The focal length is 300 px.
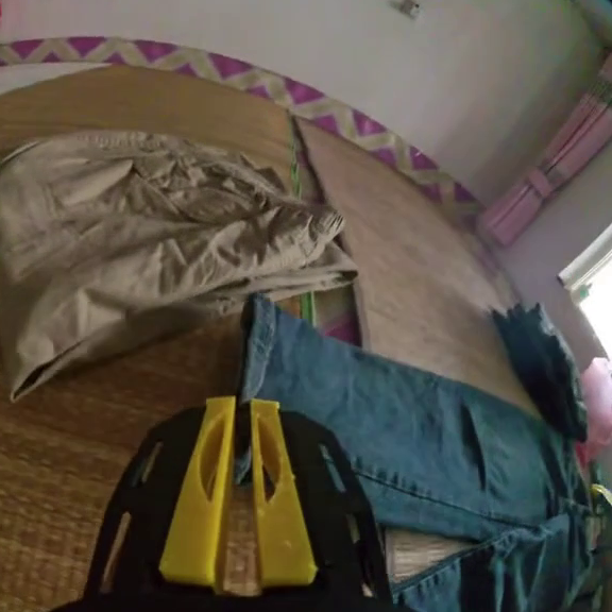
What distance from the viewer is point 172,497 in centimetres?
6.2

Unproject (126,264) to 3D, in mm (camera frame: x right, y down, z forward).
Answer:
(-122, -36, 189)

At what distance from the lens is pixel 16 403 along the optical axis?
0.129 m

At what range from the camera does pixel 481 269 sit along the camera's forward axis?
1208mm

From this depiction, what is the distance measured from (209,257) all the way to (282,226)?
0.392 ft

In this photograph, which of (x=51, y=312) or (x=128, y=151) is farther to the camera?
(x=128, y=151)

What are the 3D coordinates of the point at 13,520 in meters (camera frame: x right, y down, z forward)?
(-0.165, 0.109, 0.083)

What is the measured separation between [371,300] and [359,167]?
889 mm

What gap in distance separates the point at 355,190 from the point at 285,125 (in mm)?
429

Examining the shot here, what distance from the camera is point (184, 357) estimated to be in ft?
0.727

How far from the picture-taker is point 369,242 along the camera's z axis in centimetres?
60.1

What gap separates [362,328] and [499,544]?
33.9 cm

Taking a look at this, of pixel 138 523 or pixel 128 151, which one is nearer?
pixel 138 523

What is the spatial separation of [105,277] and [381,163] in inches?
65.57

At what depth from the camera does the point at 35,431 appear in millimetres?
125

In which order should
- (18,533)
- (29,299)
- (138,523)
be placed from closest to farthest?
(138,523) → (18,533) → (29,299)

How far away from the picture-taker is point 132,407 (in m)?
0.173

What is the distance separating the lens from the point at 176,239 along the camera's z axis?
24.3 centimetres

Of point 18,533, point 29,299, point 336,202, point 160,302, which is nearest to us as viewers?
point 18,533

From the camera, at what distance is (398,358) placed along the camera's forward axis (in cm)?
39.4

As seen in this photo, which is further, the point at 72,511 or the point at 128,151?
the point at 128,151

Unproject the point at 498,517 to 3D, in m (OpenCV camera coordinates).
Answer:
(0.283, 0.256, 0.302)

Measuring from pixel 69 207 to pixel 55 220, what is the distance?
3.0 centimetres
